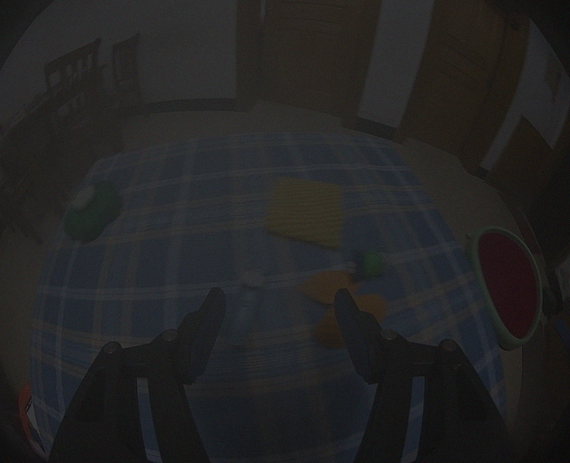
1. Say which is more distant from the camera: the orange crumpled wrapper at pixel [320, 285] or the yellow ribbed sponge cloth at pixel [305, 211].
the yellow ribbed sponge cloth
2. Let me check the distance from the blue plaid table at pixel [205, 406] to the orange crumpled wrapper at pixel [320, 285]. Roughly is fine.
about 135 millimetres
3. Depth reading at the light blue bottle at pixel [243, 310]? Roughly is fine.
about 161 millimetres
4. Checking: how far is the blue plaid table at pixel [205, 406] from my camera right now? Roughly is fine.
about 118 millimetres
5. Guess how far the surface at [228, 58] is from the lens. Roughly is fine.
about 1234 millimetres
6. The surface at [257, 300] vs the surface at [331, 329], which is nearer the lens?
the surface at [331, 329]
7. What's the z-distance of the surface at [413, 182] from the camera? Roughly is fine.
about 287 millimetres
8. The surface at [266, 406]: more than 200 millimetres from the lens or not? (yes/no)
no
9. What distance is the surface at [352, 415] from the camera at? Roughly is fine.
about 118 millimetres
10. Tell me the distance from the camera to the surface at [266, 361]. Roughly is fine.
about 145 millimetres
